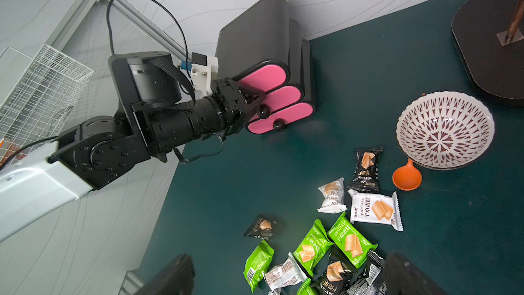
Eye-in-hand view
- Farther from the gripper's fingertips: the black knob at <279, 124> or the patterned bowl at <446, 124>?
- The black knob.
- If the black cookie packet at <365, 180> stays put, which way does the patterned bowl at <446, 124> go to reach it, right or left?
- Left.
- Hey, in this wrist-cam shot, is the black knob down or up from the black cookie packet?
- Up.
